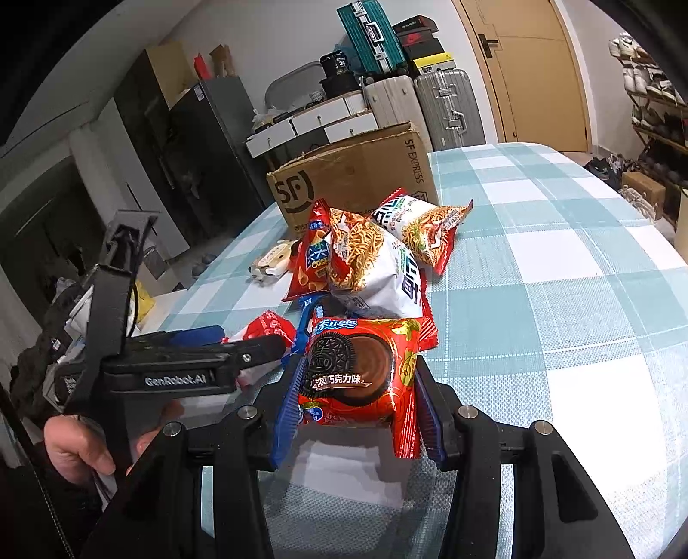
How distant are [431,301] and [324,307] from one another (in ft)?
0.287

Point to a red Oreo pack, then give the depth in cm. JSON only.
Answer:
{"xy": [361, 373], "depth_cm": 10.1}

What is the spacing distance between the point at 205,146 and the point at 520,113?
288.1 cm

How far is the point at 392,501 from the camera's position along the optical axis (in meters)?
0.107

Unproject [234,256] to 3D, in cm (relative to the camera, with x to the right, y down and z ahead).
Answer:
(-24.2, -7.5, 48.4)

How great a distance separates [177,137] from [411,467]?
118.93 inches

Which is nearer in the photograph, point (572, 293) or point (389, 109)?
point (572, 293)

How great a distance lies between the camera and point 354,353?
106mm

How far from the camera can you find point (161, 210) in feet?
8.387

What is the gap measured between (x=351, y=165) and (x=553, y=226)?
25.0cm

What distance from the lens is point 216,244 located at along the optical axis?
254.9cm

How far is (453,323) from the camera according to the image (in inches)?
7.35

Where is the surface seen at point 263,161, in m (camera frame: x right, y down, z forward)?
(-0.850, -1.233, 2.114)

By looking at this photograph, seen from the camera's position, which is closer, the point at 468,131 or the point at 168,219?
the point at 468,131

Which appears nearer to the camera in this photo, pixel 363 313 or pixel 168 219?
pixel 363 313

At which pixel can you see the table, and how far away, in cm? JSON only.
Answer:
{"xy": [558, 258], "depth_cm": 18.9}

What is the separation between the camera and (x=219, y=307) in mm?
343

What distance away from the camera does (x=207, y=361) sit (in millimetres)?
132

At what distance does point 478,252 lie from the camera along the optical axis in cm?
23.7
